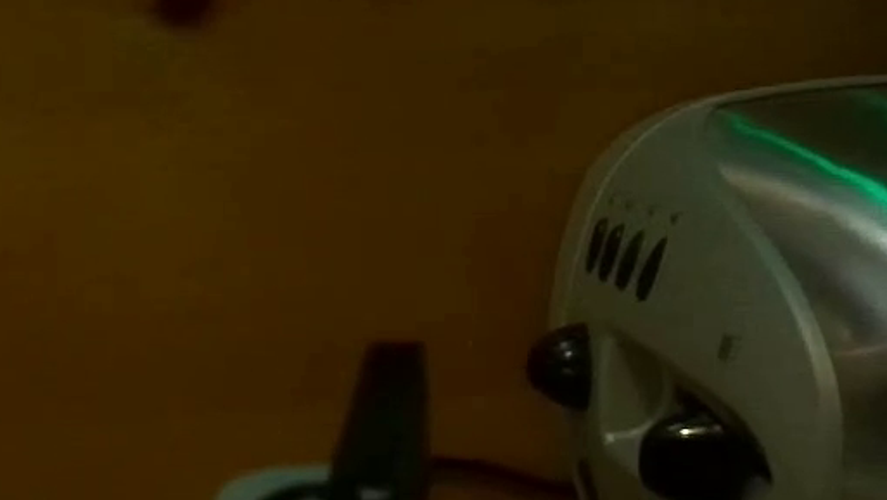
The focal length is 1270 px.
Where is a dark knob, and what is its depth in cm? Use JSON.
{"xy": [701, 461], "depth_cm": 27.2}
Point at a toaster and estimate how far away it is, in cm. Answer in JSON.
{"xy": [877, 253], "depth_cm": 27.3}
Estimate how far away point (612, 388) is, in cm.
34.2
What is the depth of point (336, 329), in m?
0.41
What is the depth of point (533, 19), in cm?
40.7
